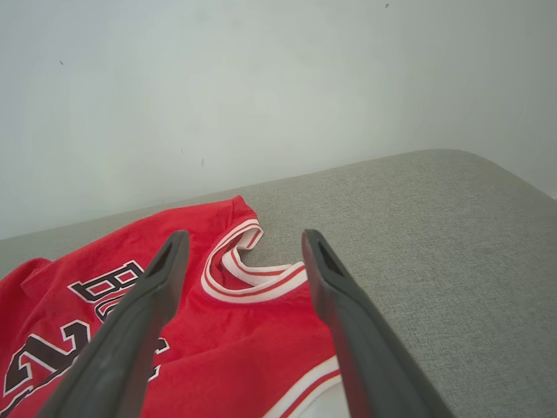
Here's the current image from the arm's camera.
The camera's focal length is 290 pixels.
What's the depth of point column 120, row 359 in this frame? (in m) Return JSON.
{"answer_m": 0.059}

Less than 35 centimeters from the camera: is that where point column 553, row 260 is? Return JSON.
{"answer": true}

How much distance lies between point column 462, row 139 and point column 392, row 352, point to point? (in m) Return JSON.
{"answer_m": 0.620}

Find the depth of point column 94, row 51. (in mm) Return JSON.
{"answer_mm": 440}

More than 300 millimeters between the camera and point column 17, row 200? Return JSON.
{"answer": true}

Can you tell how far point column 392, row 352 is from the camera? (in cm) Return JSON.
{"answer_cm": 6.6}

